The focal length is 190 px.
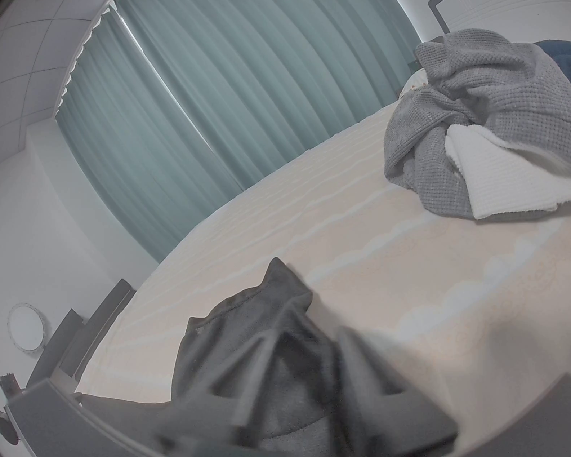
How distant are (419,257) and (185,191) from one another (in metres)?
1.782

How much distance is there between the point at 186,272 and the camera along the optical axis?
1.492 feet

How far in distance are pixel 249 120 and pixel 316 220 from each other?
1.212 meters

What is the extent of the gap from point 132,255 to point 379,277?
8.869ft

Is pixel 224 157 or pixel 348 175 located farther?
pixel 224 157

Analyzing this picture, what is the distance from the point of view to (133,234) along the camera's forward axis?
6.570 ft

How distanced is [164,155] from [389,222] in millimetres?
1790

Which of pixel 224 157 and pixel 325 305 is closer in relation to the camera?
pixel 325 305

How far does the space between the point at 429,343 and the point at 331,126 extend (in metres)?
1.285

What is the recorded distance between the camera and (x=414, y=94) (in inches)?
6.21

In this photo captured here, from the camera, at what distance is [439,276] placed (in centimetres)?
8.9

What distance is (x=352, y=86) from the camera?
3.143ft

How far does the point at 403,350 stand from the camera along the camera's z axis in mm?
74

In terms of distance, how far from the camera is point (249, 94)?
1.082 m

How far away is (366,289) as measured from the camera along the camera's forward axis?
11.9 centimetres

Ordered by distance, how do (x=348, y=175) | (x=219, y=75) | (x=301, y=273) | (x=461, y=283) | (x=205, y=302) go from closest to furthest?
(x=461, y=283) → (x=301, y=273) → (x=205, y=302) → (x=348, y=175) → (x=219, y=75)

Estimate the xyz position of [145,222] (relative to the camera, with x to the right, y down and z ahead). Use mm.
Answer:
(-1601, -70, 1862)

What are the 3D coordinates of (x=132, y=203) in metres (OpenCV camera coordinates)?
(-1.687, -0.275, 1.738)

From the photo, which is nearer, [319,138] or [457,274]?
[457,274]

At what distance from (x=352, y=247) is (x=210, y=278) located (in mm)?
261

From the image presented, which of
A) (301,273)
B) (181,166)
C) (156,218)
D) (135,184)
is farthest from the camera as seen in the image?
(156,218)

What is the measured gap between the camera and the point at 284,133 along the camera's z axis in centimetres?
118.4

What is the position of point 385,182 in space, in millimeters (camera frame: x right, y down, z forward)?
(126, -59, 215)
